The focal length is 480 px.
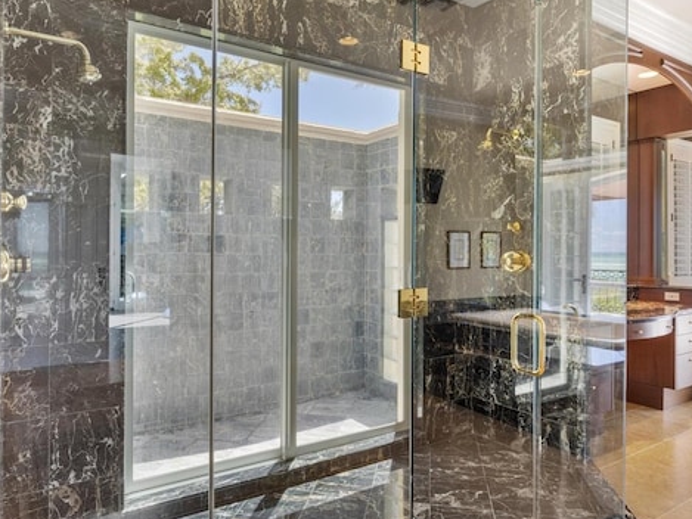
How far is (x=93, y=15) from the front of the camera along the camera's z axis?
2005 millimetres

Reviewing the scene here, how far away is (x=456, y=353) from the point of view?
3.17 metres

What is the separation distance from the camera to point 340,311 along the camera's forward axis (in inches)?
134

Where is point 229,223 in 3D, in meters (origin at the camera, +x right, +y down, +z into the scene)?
(-0.76, -0.23, 3.06)

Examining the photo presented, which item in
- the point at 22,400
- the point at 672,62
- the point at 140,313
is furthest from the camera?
the point at 672,62

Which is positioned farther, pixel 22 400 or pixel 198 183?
pixel 198 183

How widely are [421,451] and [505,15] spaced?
281 centimetres

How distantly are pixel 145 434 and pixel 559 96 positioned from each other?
3.03 metres

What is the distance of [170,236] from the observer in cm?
260

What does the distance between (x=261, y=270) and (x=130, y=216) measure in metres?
1.03

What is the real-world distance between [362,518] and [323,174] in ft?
6.97

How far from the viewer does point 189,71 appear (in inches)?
101

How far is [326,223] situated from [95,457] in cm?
196

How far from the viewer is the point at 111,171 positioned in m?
2.12

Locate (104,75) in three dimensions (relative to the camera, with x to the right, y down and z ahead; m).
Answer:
(-1.06, -0.80, 2.04)

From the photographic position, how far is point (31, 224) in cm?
181

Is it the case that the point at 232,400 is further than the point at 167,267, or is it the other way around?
the point at 232,400

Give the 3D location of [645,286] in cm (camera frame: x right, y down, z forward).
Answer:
(291, 27, 485)

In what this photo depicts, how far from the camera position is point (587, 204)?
2.90 meters

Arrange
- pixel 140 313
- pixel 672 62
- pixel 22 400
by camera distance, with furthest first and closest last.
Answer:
pixel 672 62
pixel 140 313
pixel 22 400

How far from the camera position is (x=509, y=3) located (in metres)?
3.09

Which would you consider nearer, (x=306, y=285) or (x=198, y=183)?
(x=198, y=183)

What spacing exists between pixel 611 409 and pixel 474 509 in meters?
1.03
